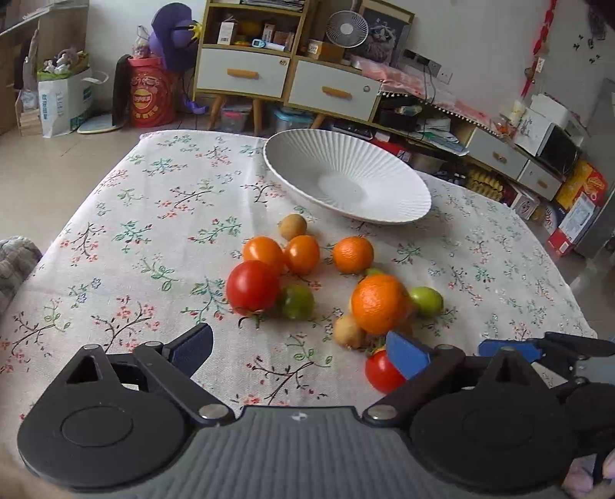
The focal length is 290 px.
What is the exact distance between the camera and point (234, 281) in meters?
0.188

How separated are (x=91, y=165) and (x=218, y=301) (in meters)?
1.018

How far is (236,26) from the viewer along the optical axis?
0.820 meters

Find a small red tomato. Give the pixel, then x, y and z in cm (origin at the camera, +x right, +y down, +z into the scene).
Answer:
[382, 371], at (5.3, 6.9, 16.7)

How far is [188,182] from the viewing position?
299 millimetres

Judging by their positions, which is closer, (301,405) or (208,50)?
(301,405)

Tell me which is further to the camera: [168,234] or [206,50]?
[206,50]

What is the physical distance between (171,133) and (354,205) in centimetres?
29.7

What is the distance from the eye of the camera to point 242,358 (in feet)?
0.588

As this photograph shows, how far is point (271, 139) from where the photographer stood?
12.57 inches

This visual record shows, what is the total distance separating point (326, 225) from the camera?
0.958 ft

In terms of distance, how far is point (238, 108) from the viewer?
3.559 feet

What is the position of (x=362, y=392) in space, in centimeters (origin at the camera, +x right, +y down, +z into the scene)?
(4.4, 8.9, 17.9)

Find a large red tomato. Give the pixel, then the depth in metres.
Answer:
(253, 285), 0.185 metres

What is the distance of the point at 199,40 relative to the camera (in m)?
0.804

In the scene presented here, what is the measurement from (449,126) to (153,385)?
1.495 m

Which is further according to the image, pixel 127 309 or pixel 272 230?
pixel 272 230

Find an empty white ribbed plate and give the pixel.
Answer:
[384, 180]

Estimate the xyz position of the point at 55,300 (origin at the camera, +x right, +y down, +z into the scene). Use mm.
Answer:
(-190, 30, 162)

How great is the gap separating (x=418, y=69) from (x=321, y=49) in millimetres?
590
